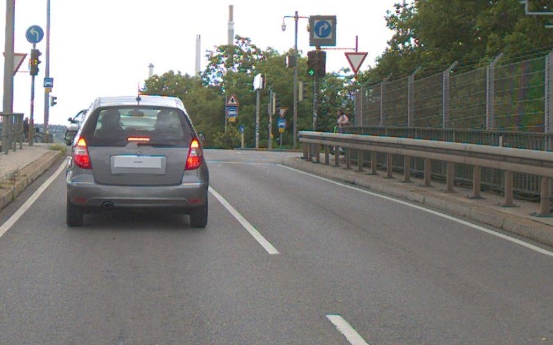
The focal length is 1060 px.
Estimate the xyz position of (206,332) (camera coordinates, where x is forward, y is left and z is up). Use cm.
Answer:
(710, 47, -102)

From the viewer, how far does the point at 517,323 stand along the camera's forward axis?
776 cm

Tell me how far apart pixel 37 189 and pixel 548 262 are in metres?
9.56

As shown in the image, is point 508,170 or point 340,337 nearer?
point 340,337

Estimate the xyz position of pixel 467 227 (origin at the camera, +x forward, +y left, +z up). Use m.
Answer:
(13.72, -2.39, -0.65)

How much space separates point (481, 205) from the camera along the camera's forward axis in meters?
15.1

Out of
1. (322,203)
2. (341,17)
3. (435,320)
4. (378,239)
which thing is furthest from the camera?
(341,17)

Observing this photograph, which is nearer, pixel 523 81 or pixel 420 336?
pixel 420 336

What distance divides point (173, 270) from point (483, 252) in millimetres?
3657

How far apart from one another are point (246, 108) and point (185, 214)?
65.0 metres

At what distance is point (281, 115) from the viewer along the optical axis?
72375mm

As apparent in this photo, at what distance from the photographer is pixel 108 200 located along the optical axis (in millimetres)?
12146

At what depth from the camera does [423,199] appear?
1745cm

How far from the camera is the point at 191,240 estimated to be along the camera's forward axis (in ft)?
38.0

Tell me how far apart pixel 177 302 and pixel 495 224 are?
700cm

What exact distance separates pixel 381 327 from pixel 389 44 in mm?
24405

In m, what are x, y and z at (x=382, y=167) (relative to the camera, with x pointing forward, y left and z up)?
(25.55, -2.50, 0.11)

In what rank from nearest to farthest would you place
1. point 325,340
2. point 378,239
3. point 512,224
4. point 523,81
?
point 325,340 → point 378,239 → point 512,224 → point 523,81

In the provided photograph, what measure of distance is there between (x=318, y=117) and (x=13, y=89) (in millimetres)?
45487

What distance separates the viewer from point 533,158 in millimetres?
14576

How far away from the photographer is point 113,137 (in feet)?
40.4

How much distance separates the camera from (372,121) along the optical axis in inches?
1102

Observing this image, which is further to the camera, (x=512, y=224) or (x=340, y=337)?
(x=512, y=224)
